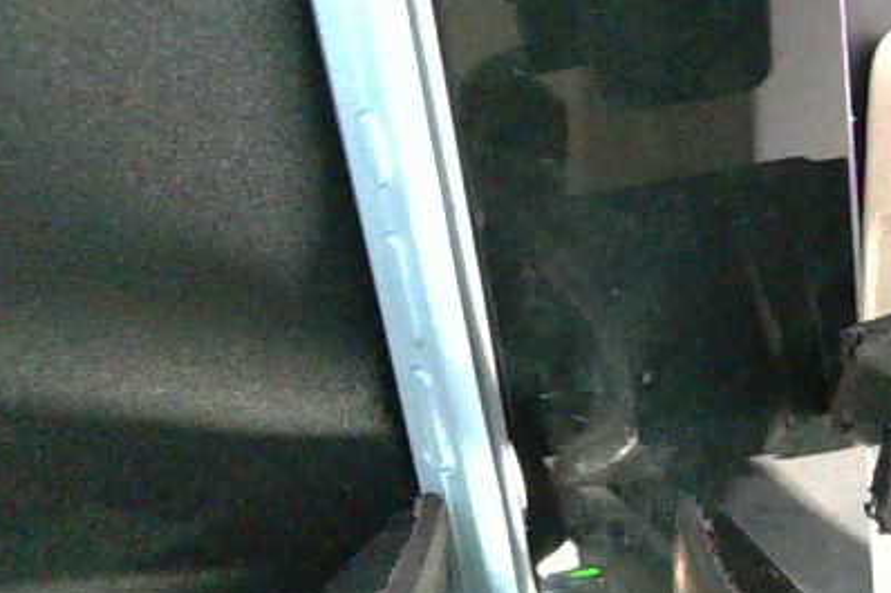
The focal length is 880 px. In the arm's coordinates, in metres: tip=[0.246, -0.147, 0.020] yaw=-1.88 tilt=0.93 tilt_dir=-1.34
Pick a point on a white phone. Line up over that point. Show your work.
White phone: pixel (585, 164)
Where the gripper would land: (527, 547)
Gap right in the picture ≈ 0.008 m
Gap up in the picture ≈ 0.044 m
Picture right, in the arm's axes = (cos(yaw), sin(yaw)) = (cos(-1.88), sin(-1.88)) = (-0.304, -0.953)
Picture up, in the arm's axes = (-sin(yaw), cos(yaw)) = (0.953, -0.304)
Move = gap right · picture right + gap up · picture up = 0.008 · (-0.304, -0.953) + 0.044 · (0.953, -0.304) = (0.039, -0.021) m
Target = tip + move = (0.246, -0.147) + (0.039, -0.021) = (0.285, -0.168) m
Length of the move = √(0.039² + (-0.021)²) = 0.044 m
Already lined up (within 0.02 m)? 0.044 ≥ 0.02, so no
